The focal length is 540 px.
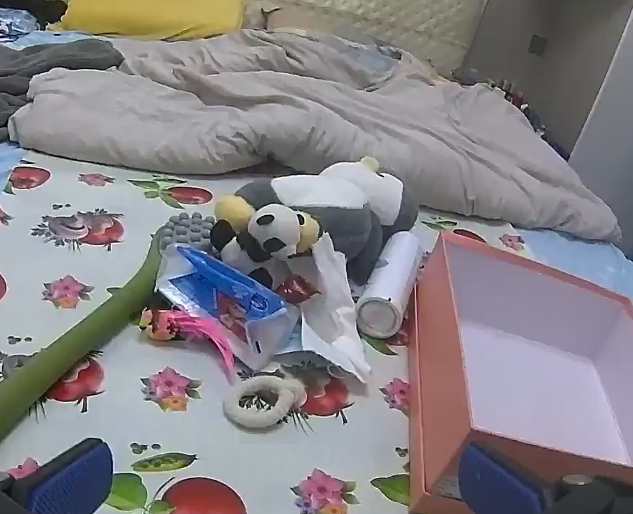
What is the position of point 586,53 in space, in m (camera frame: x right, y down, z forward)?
(1.166, -0.908, 1.999)

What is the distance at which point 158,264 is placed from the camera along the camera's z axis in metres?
0.601

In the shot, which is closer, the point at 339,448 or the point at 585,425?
the point at 339,448

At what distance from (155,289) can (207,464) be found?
205 mm

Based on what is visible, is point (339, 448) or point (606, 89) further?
point (606, 89)

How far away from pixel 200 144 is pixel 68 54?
495 millimetres

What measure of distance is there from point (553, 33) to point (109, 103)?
2.114 m

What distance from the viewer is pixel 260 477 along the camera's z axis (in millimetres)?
435

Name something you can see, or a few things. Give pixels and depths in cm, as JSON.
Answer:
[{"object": "flowered cloth", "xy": [217, 414], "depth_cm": 48.4}, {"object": "long green foam stick", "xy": [52, 357], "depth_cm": 44.8}]

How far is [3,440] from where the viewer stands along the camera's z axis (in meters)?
0.381

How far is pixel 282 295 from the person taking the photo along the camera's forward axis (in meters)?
0.581

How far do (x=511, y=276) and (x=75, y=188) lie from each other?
62.6 centimetres

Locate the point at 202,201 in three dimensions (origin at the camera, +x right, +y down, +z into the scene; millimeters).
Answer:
(-169, -86, 791)

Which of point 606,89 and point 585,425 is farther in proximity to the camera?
point 606,89

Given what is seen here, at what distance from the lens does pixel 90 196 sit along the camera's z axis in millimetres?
724

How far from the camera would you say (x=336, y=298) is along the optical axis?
0.630m

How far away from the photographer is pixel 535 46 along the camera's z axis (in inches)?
88.10

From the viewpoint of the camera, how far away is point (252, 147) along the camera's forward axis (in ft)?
2.830
